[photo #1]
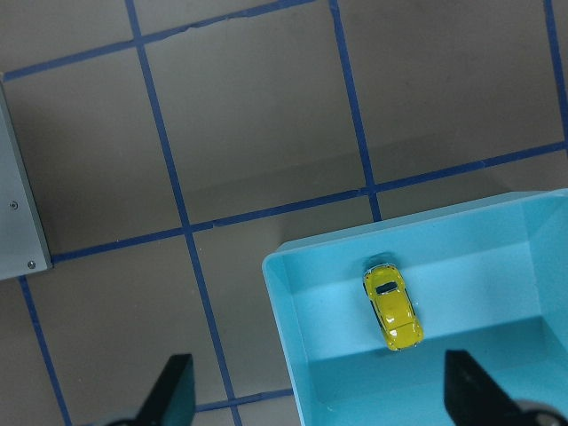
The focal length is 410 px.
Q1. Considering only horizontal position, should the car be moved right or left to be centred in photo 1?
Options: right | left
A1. left

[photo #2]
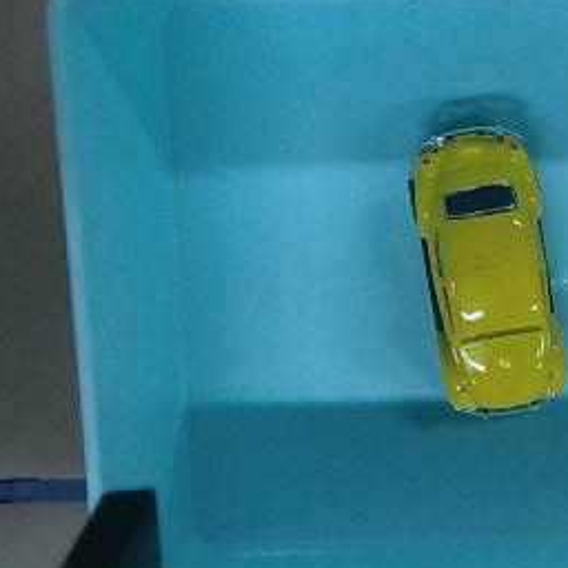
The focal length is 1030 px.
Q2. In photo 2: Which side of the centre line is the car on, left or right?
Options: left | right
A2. right

